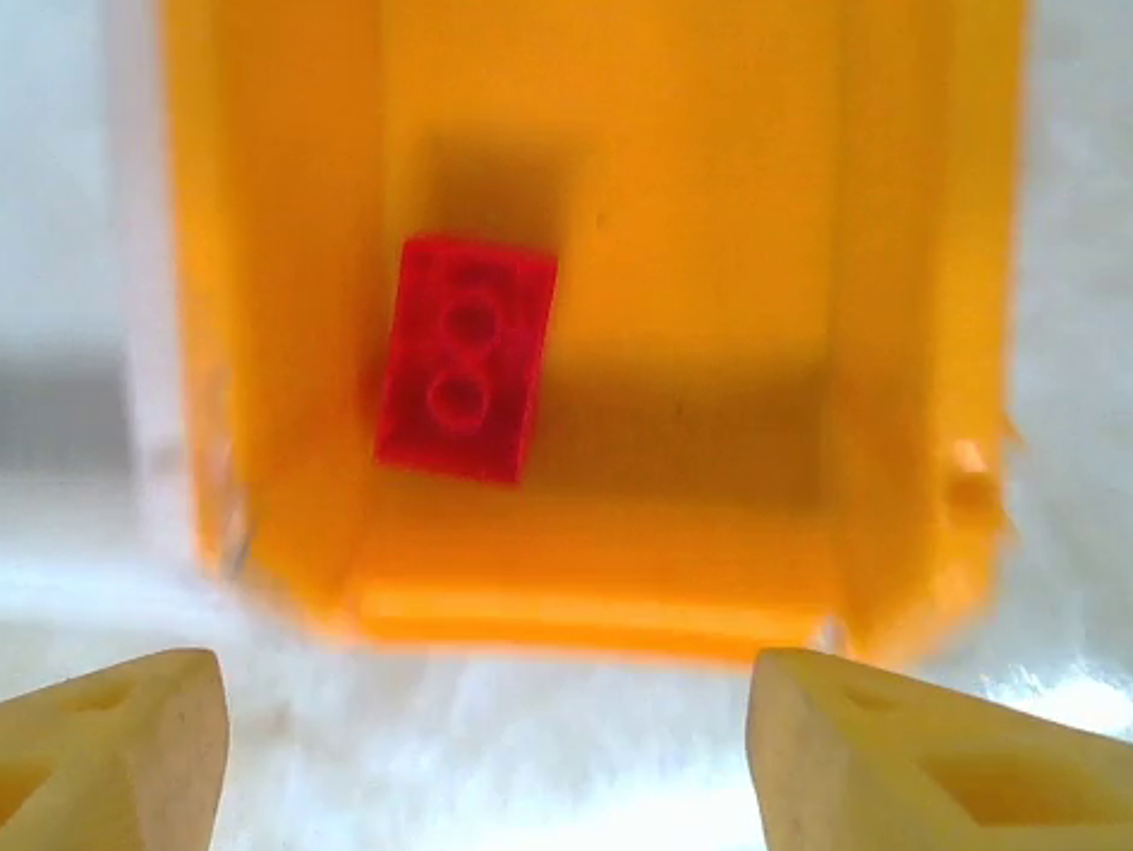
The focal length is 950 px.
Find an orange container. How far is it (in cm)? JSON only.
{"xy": [669, 17], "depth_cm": 19.9}
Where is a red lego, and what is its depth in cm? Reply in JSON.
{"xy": [473, 303], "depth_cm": 19.3}
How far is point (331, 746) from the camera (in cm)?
24.9
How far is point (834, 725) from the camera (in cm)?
7.4
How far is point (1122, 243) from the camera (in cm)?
19.1
